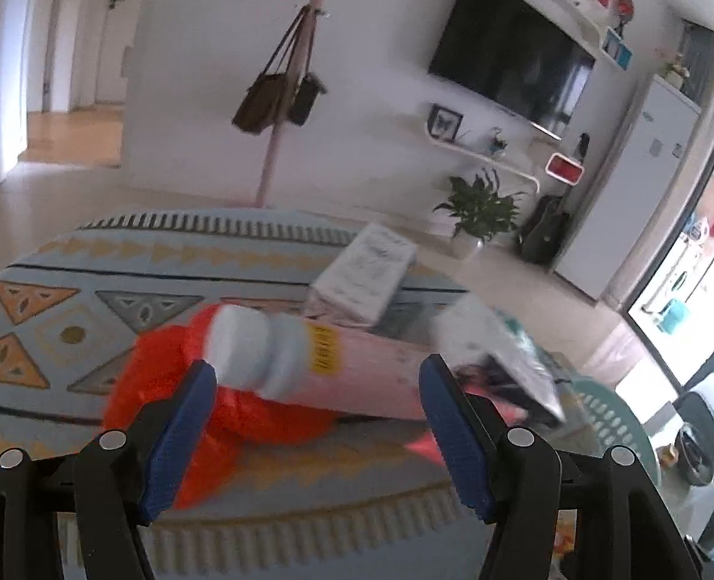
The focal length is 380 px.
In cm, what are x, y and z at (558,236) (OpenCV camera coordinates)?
(149.3, -37.1, 246.8)

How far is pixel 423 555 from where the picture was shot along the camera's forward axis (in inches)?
7.18

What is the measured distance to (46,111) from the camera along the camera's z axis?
196.9 centimetres

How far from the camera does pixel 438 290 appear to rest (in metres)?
0.387

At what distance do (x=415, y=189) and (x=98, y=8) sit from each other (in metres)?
2.774

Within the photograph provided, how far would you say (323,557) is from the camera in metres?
0.167

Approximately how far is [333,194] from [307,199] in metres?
0.140

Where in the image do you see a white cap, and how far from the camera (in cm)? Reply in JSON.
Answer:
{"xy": [239, 348], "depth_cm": 15.9}

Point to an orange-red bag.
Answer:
(172, 378)

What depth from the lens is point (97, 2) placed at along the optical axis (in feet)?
5.594

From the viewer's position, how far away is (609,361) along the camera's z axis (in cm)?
194.8

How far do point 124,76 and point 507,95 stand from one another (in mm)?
2771

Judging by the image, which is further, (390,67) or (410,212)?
(410,212)

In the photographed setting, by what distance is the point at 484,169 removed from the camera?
2049 mm

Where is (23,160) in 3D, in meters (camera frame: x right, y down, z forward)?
(-1.921, -0.737, 1.445)

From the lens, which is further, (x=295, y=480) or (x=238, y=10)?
(x=238, y=10)

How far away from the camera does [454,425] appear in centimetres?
8.7

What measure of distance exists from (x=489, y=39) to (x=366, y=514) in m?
1.970
